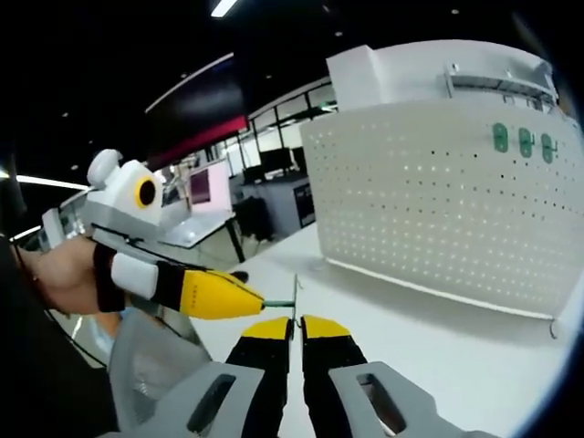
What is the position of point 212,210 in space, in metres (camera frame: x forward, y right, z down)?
(0.831, -0.383, -0.073)

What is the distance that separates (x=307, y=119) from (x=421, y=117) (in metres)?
4.18

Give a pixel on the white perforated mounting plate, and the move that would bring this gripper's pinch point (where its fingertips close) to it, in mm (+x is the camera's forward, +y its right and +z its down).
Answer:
(438, 201), offset (135, 231, -98)

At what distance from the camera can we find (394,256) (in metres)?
0.37

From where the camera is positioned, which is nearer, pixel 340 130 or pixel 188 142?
pixel 340 130

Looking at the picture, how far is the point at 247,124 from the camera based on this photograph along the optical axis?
0.58 meters

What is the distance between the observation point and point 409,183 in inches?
11.57

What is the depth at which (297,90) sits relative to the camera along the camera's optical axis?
354.8cm

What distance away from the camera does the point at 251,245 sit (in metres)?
2.75

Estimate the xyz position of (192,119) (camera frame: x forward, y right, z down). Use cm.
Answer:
(60.4, -40.6, -42.1)

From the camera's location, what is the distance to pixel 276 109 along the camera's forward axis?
166.58 inches

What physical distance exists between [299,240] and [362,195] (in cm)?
36.6

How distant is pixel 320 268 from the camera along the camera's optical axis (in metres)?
0.52

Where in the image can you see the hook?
(294, 294)

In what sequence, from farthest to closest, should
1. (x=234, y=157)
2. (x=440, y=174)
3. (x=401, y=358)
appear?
(x=234, y=157)
(x=440, y=174)
(x=401, y=358)

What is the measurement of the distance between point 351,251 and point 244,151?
5.67m

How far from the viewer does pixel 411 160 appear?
273 mm

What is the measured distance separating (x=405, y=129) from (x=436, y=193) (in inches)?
4.76
